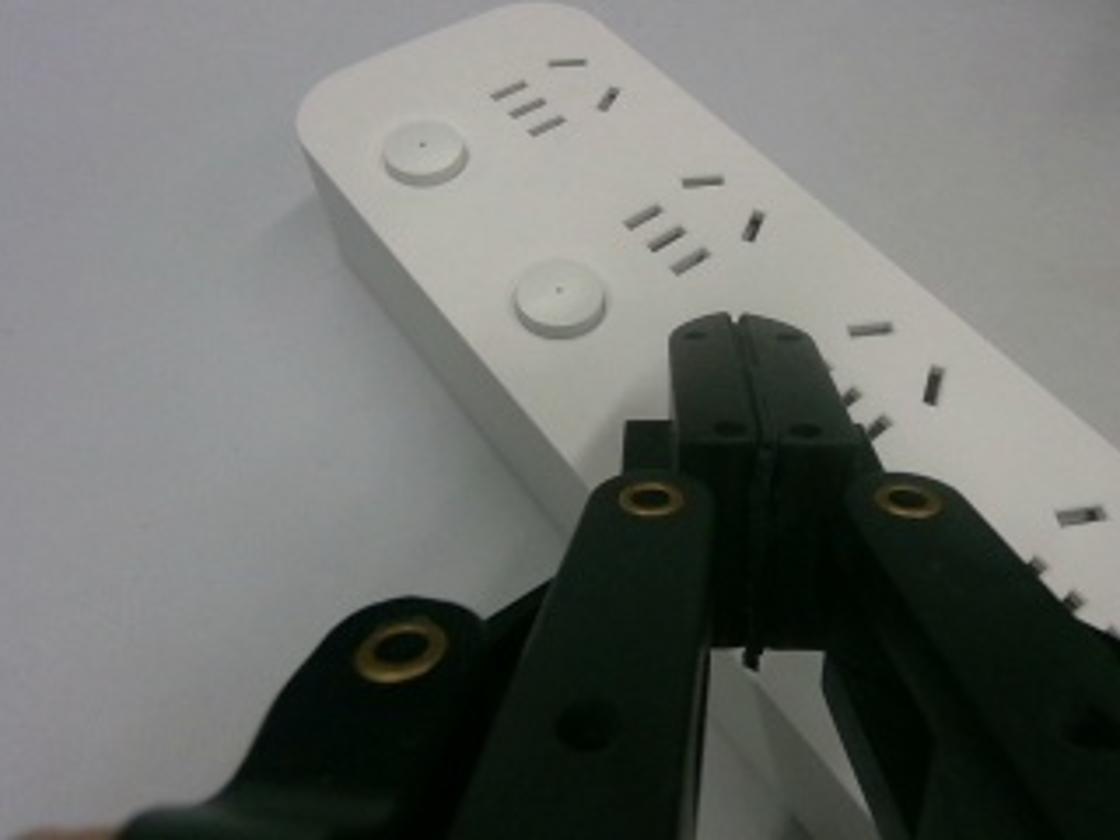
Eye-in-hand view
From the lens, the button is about 0.121 m away.
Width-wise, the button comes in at 0.014 m.
